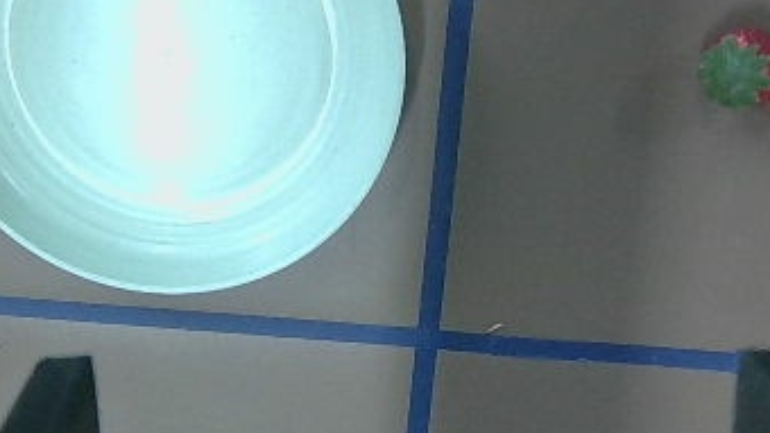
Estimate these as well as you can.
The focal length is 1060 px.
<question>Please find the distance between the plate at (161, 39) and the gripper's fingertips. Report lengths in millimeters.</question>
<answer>Approximately 295 mm.</answer>
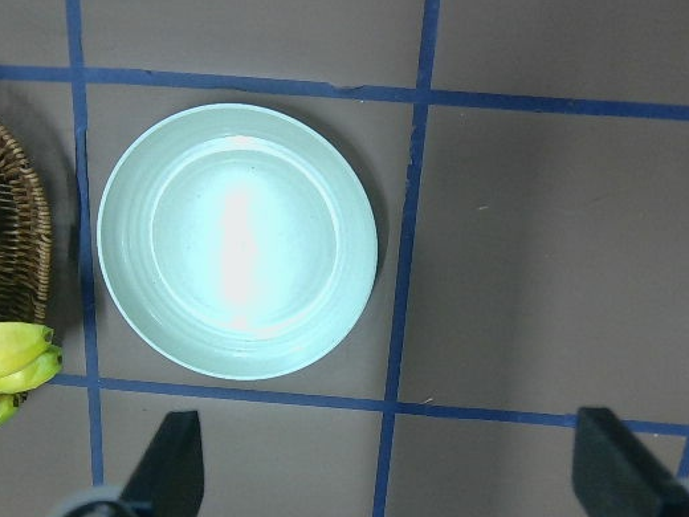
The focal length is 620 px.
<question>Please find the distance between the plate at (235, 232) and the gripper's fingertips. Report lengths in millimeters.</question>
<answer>Approximately 307 mm.</answer>
